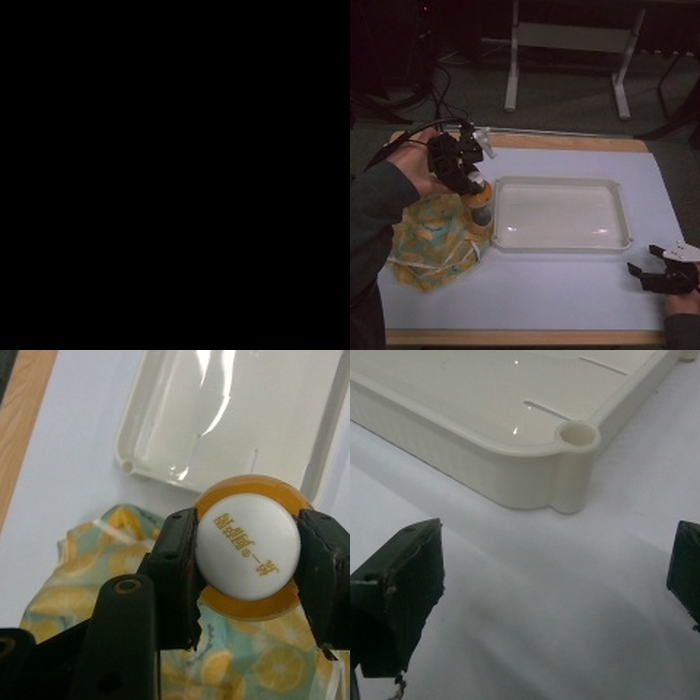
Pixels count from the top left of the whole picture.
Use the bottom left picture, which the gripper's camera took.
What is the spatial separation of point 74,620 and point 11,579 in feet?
0.523

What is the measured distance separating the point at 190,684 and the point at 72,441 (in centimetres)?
29.6

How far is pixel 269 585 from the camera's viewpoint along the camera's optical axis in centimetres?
8.9

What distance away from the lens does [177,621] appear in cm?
7.9

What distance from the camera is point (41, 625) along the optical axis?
10.76 inches

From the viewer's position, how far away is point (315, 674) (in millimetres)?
250

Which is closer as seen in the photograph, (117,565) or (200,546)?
(200,546)

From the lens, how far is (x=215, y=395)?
33.4 centimetres

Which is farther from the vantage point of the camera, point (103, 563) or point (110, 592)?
point (103, 563)

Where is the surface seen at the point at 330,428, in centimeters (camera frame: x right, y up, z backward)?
(15.4, 9.7, -29.6)

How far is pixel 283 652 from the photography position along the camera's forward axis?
0.286 meters

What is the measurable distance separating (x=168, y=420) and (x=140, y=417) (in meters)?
0.029

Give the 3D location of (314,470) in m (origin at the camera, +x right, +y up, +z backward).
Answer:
(0.137, 0.054, -0.296)

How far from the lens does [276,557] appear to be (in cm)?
8.8

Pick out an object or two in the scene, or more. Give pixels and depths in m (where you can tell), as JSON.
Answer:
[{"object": "bag", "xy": [107, 575]}, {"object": "bottle", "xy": [245, 547], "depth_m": 0.090}, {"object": "tray", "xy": [151, 470]}]

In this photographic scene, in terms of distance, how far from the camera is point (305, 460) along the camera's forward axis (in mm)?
302

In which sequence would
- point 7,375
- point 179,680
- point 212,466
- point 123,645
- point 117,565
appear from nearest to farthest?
point 123,645 < point 117,565 < point 179,680 < point 212,466 < point 7,375

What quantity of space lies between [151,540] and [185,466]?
4.30 inches
